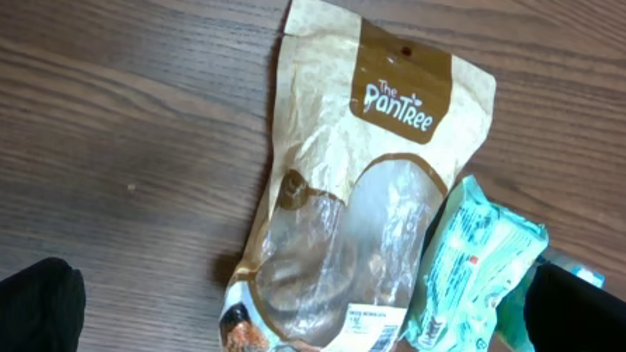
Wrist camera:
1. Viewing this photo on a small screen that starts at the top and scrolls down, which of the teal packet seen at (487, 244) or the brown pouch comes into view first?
the brown pouch
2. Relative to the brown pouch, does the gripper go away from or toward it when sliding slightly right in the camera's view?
toward
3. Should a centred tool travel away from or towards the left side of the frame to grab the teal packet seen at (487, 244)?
away from
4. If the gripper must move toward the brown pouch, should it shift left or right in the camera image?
right
